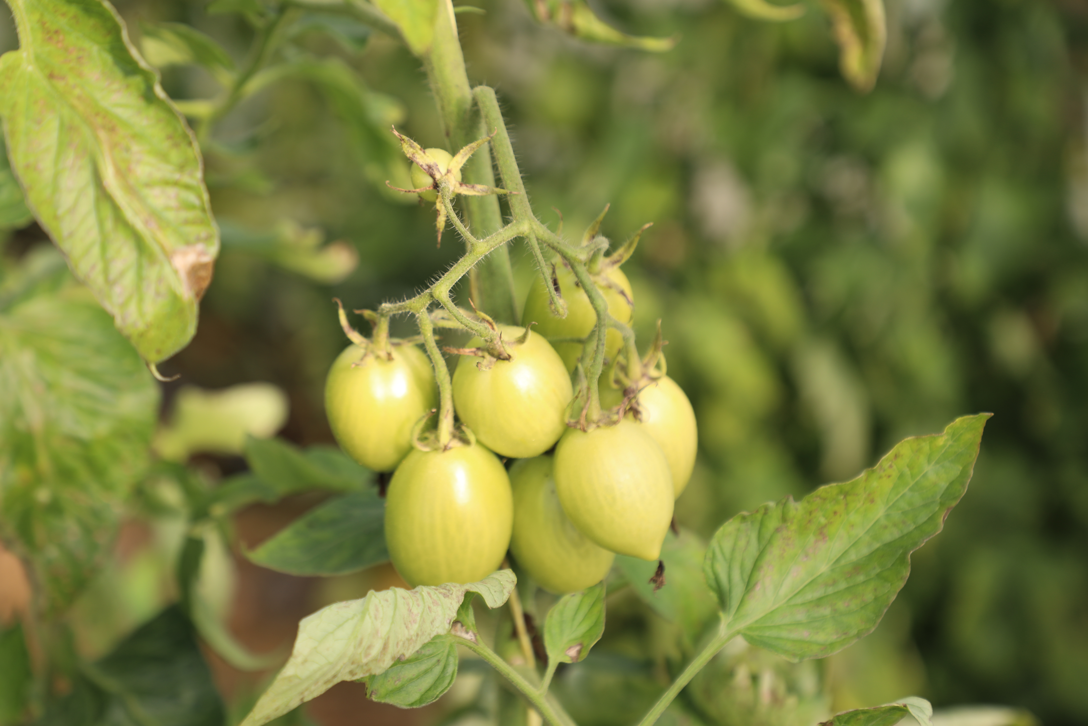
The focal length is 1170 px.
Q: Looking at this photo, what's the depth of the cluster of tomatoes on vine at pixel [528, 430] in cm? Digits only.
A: 33.5
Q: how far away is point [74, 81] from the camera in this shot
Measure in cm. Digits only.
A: 33.0
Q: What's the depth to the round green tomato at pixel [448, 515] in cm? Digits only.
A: 33.0
